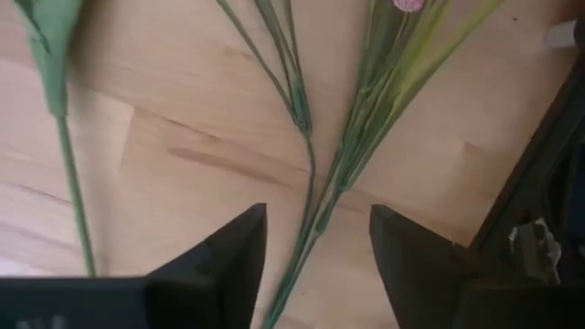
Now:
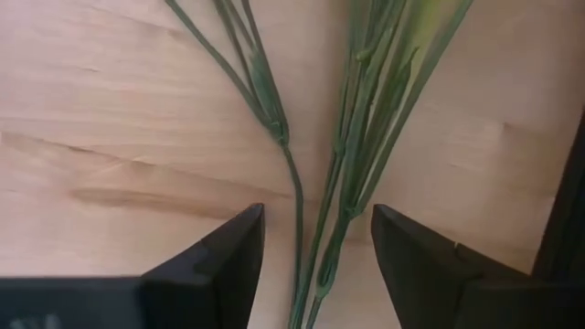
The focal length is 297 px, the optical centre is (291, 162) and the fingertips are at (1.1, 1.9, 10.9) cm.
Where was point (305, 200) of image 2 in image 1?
[316, 174]
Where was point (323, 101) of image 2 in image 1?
[337, 112]
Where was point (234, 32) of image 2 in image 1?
[285, 61]
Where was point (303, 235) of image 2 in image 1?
[312, 197]
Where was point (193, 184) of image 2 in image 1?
[243, 154]
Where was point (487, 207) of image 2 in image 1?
[443, 198]
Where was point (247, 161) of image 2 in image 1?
[280, 144]
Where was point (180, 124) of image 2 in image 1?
[240, 114]
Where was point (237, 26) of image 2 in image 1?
[287, 58]
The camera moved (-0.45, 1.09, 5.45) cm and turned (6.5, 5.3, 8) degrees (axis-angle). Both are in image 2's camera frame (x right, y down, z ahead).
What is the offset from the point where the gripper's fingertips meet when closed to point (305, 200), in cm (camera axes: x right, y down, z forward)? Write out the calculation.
In image 1: (316, 174)
Lens distortion: small
Without the rotation = (316, 174) rotated by (-6.5, -5.3, -8) degrees = (292, 206)
Shift in x = 292 - 305 = -13 px
Pixels from centre = 292 - 291 = 1 px
Depth = (focal length · move right - pixels from centre · move ahead) / shift = (297 · (-0.45) - 1 · 5.45) / (-13) = (-133.65 - 5.45) / (-13) = -139.1 / (-13) = 10.7 cm
Right of the camera = (x - centre x) · depth / focal length = (305 - 291) · 10.7 / 297 = 0.5 cm
Down from the camera = (y - centre y) · depth / focal length = (200 - 162) · 10.7 / 297 = 1.4 cm
From the fingertips = (right, down, depth) - fingertips = (0.5, 1.4, 10.7) - (1.1, 1.9, 10.9) = (-0.6, -0.5, -0.2) cm
Would closing now pinch that exact spot? yes
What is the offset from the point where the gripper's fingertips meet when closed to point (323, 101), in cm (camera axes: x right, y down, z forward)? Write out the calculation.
In image 1: (337, 112)
Lens distortion: small
Without the rotation = (337, 112) rotated by (-6.5, -5.3, -8) degrees = (304, 142)
Shift in y = 142 - 101 = 41 px
Pixels from centre = 142 - 162 = -20 px
Depth = (focal length · move down - pixels from centre · move ahead) / shift = (297 · 1.09 - (-20) · 5.45) / 41 = (323.73 - (-109)) / 41 = 432.73 / 41 = 10.6 cm
Right of the camera = (x - centre x) · depth / focal length = (323 - 291) · 10.6 / 297 = 1.1 cm
Down from the camera = (y - centre y) · depth / focal length = (101 - 162) · 10.6 / 297 = -2.2 cm
From the fingertips = (right, down, depth) - fingertips = (1.1, -2.2, 10.6) - (1.1, 1.9, 10.9) = (0.0, -4.1, -0.3) cm
Would closing now pinch that exact spot? no
